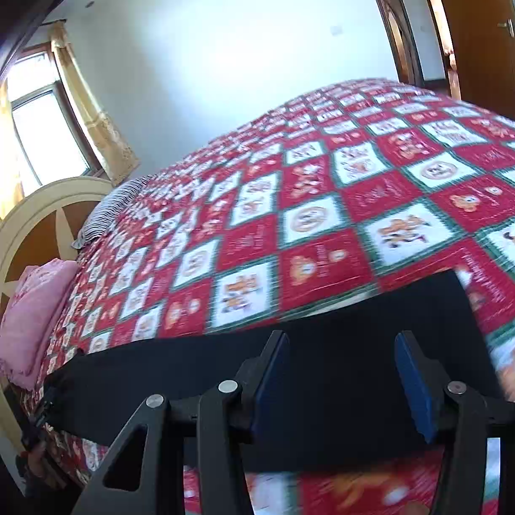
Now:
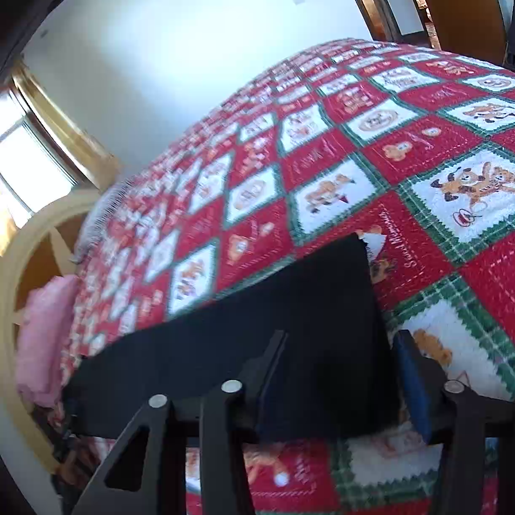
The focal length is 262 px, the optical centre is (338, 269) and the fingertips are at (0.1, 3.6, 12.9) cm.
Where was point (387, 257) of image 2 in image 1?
[476, 291]
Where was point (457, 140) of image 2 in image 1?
out of view
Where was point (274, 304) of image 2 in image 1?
[375, 327]
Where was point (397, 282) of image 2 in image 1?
[490, 312]
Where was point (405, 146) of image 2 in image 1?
[472, 199]
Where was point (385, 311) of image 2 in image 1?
[483, 336]
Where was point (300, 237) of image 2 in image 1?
[381, 268]
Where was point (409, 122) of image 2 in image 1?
[470, 177]
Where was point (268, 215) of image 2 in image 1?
[337, 243]
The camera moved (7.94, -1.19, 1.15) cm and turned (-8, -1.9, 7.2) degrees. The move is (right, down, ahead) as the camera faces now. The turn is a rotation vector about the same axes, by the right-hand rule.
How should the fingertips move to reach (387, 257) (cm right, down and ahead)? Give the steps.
Same point in image 1: (476, 291)
Lens distortion: too large to triangulate
Estimated depth ≈ 16.2 cm
Right of the camera = (x - centre x) × depth / focal length = (387 - 338) × 16.2 / 262 = 3.0 cm
Down from the camera = (y - centre y) × depth / focal length = (257 - 269) × 16.2 / 262 = -0.7 cm
Offset = (right, down, depth) - fingertips = (3.0, -0.7, 16.2) - (0.1, 3.6, 12.9) = (2.9, -4.3, 3.3) cm
Would the fingertips close on that exact spot? no
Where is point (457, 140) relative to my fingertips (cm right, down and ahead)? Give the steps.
Same point in image 1: out of view, so can't triangulate
Estimated depth ≈ 19.6 cm
Right of the camera ≈ 10.7 cm
Down from the camera ≈ -11.6 cm
Offset = (right, down, depth) - fingertips = (10.7, -11.6, 19.6) - (0.1, 3.6, 12.9) = (10.6, -15.2, 6.7) cm
Would the fingertips close on that exact spot? no
